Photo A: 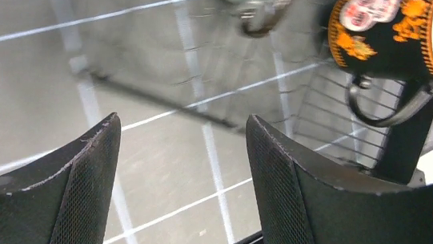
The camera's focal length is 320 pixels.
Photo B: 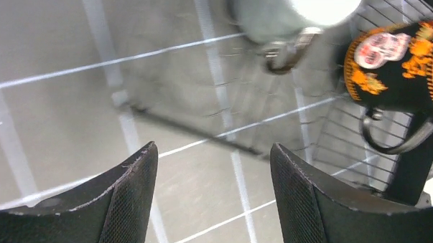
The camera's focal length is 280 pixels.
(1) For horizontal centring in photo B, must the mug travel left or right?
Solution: left
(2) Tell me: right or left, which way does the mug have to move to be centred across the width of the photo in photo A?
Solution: left
